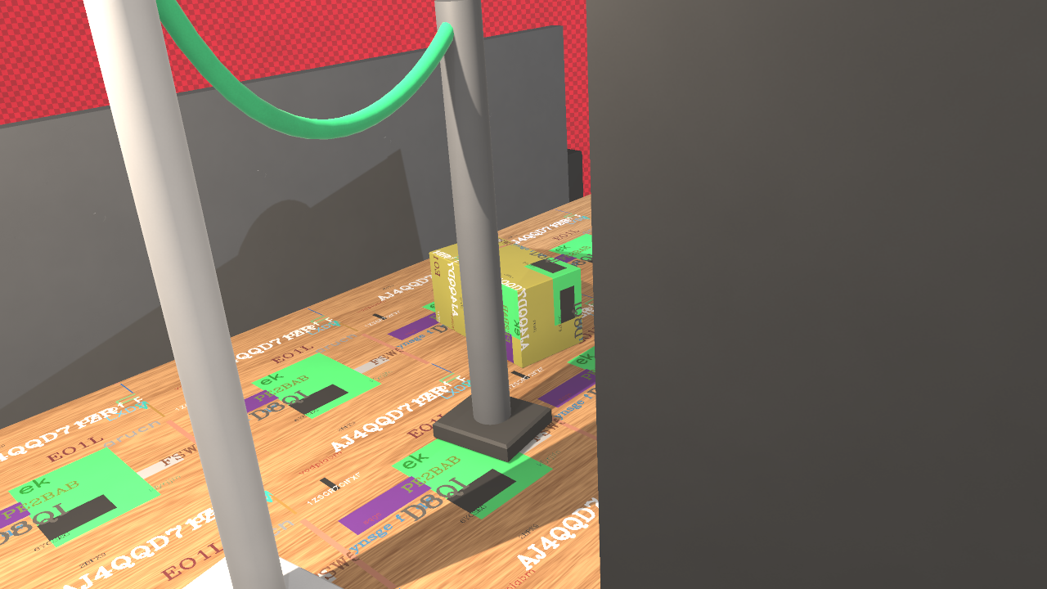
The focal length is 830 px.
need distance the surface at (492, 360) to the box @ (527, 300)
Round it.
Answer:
About 12 centimeters.
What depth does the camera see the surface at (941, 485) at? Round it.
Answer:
About 32 centimeters.
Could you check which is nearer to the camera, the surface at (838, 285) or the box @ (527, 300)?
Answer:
The surface at (838, 285).
